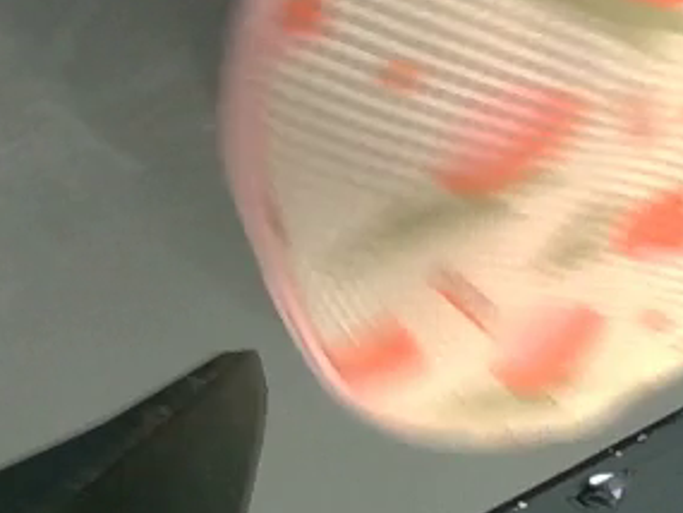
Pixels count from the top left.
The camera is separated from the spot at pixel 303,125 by 16.0 cm.
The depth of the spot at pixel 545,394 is 21.3 cm.
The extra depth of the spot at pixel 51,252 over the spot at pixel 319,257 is 6.7 cm.
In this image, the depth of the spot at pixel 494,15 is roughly 15.6 cm.
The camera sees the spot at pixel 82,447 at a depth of 10.7 cm.
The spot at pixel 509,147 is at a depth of 16.9 cm.
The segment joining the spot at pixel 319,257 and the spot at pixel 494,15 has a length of 5.4 cm.
